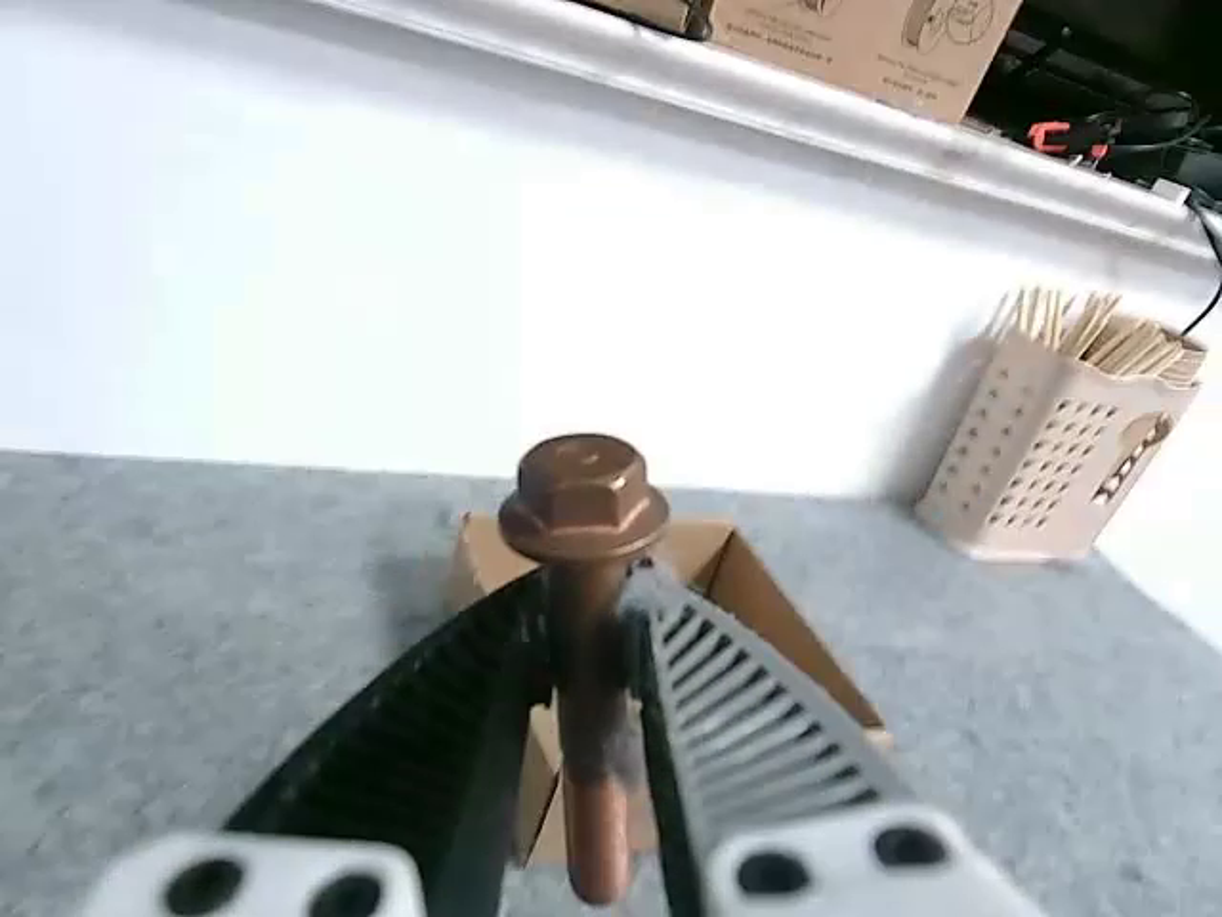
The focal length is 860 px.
Input: For my lab report, what is the width of the pale perforated holder?
A) 1219mm
B) 279mm
C) 133mm
D) 583mm
Output: C
Input: Could you estimate how far the pale perforated holder is from the camera?
A) 881mm
B) 581mm
Output: B
Input: Checking: how far is the copper bolt from my camera right now?
A) 59mm
B) 317mm
C) 181mm
D) 104mm
Output: D
